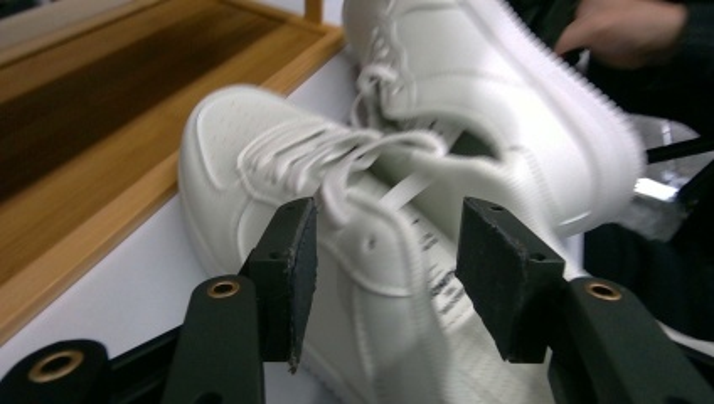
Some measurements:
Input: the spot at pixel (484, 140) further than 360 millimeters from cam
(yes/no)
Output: no
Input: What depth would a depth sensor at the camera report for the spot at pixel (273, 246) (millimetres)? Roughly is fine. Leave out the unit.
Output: 77
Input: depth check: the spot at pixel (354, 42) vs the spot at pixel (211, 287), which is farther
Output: spot at pixel (354, 42)
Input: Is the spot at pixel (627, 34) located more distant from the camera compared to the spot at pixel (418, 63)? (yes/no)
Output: yes
